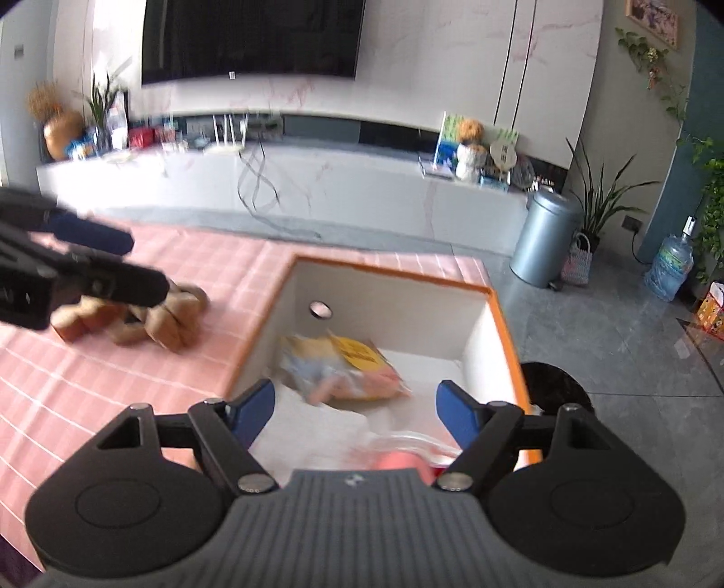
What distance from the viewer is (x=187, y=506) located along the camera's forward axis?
4.7cm

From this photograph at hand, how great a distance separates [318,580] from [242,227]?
1.624m

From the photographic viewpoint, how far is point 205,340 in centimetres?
39.0

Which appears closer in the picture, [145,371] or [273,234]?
[145,371]

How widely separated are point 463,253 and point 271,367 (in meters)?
1.419

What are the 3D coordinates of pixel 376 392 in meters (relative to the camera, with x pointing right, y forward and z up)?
(0.019, 0.325, -0.086)

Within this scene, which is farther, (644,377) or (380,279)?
(644,377)

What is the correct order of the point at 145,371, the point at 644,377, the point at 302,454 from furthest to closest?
the point at 644,377 → the point at 145,371 → the point at 302,454

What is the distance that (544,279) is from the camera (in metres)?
1.396

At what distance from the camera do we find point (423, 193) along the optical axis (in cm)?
147.1

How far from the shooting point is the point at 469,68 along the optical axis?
1278 mm

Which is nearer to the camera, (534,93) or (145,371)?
(145,371)

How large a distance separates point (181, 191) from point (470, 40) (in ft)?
5.432

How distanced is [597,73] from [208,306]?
6.683 feet

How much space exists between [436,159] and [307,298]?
147.7cm

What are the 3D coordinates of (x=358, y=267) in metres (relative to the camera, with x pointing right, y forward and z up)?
(0.001, 0.345, 0.038)

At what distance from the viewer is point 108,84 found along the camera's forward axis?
1.319 meters

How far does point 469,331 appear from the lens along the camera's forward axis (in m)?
0.380

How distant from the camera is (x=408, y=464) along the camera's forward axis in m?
0.224

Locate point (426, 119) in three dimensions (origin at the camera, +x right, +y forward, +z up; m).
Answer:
(0.343, 1.475, 0.913)

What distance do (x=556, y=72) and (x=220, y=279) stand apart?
1.797m

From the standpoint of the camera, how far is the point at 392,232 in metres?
1.602

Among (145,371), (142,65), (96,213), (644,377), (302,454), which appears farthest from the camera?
(96,213)
